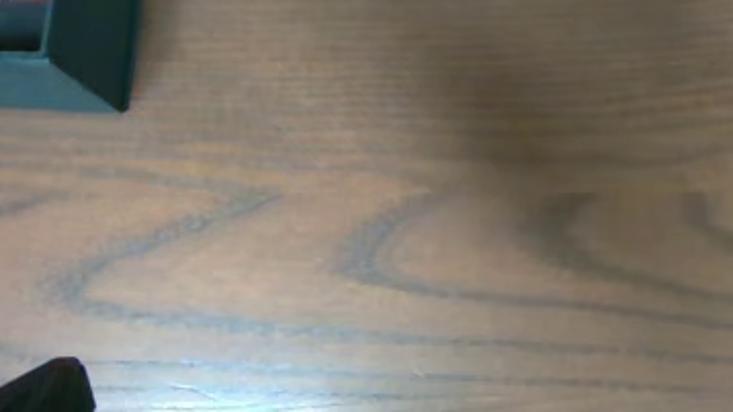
sensor-to-surface at [119, 93] distance:
13.1 in
the surface at [355, 281] depth from viewpoint:
12.8 in
the surface at [662, 224] depth:
12.8 in
the surface at [621, 212] distance to camera:
12.9 in
the surface at [173, 249] camera depth:
13.0 in
